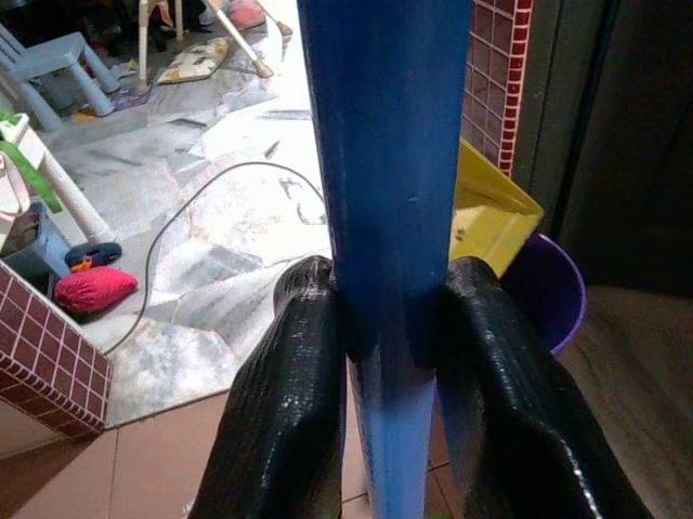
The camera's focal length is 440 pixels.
**Question:** How far into the scene is the blue broom handle near [386, 162], counting from the camera, in centimetres?
**Answer:** Roughly 6.5 cm.

**Question:** What's the distance to the point at [109, 313] from the camera position, in centimetres?
**Answer:** I'd say 118.0 cm.

**Question:** How far are the point at [274, 197] and the blue broom handle near [386, 162] from each other, in centimetres?
**Answer:** It comes to 134.7 cm.

**Question:** Tell me how much more distant the point at [644, 373] is than the point at [394, 261]. (in centimetres)
**Answer:** Something like 75.5 cm.

